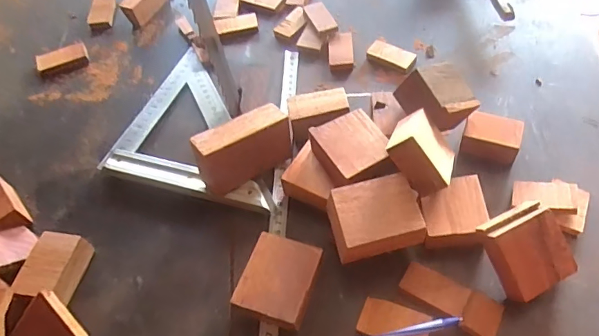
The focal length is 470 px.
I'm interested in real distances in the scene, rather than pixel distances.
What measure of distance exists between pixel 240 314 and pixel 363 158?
0.164 m

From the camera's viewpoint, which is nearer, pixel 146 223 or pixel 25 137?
pixel 146 223

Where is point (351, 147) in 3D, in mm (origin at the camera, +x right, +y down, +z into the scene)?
(47, -18, 406)

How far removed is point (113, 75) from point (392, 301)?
41.6cm

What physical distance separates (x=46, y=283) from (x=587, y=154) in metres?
0.495

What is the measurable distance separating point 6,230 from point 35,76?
0.214 meters

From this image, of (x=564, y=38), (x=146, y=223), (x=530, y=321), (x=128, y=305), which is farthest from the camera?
(x=564, y=38)

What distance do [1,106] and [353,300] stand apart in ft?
1.486

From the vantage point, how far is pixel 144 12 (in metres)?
0.621

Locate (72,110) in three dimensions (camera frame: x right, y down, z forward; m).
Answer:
(-0.248, -0.065, 0.553)

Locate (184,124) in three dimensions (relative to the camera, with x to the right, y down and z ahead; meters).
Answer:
(-0.121, -0.047, 0.521)

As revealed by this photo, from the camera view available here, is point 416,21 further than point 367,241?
Yes

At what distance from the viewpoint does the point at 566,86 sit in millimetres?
482

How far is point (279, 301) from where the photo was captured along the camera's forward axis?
1.198 ft

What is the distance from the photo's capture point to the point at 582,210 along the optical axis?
0.388m

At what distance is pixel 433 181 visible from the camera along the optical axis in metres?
0.372

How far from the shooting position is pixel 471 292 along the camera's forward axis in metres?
0.365

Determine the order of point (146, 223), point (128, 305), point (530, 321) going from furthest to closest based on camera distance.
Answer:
point (146, 223), point (128, 305), point (530, 321)

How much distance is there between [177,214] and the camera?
449 mm

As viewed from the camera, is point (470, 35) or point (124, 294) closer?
point (124, 294)

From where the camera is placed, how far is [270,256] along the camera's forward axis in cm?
38.8

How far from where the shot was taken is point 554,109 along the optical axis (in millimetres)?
468

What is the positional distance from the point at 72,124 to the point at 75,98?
0.038 metres
